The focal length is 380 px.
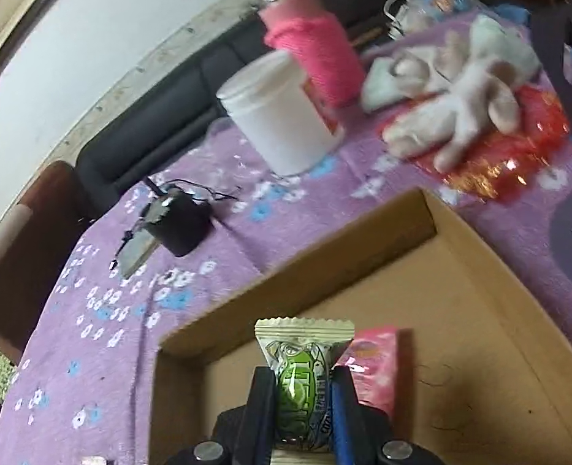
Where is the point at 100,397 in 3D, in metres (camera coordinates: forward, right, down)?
(0.313, -0.185, 0.156)

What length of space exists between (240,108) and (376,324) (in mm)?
231

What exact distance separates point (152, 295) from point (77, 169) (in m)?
1.588

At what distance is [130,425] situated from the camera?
261mm

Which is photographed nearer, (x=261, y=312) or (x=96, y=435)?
(x=261, y=312)

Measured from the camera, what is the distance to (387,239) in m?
0.220

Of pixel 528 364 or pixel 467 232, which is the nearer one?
pixel 528 364

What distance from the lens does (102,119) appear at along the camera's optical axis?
1673 mm

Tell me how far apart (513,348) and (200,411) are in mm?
198

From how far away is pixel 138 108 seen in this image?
4.875 ft

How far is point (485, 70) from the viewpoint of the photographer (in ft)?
0.790

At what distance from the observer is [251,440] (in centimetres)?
7.8

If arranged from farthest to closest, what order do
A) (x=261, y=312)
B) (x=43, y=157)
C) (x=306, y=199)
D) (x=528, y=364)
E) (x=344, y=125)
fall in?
(x=43, y=157) > (x=344, y=125) > (x=306, y=199) > (x=261, y=312) > (x=528, y=364)

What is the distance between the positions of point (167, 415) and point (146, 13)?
168.1 centimetres

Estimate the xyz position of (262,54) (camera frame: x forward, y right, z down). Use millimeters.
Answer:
(1275, -89, -653)

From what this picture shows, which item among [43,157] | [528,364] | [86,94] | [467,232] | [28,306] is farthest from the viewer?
[43,157]

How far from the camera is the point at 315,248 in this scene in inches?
8.62

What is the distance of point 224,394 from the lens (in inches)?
9.08

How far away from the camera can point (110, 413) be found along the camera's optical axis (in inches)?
11.34

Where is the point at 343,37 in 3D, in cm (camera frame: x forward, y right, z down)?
(39.4, 6.3, -22.9)

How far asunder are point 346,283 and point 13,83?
211.1 centimetres

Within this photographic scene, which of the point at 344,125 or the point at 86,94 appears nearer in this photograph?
the point at 344,125

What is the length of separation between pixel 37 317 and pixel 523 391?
1.669 metres
